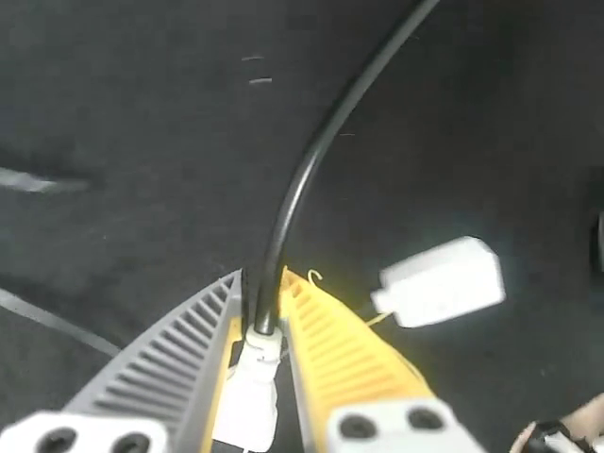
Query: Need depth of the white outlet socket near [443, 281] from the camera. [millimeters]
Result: 214
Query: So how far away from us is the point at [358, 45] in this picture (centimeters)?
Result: 17.9
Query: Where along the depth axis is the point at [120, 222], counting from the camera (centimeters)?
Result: 20.0
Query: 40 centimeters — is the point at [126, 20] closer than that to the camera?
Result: yep
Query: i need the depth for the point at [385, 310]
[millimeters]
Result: 222
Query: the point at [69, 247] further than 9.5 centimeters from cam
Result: yep
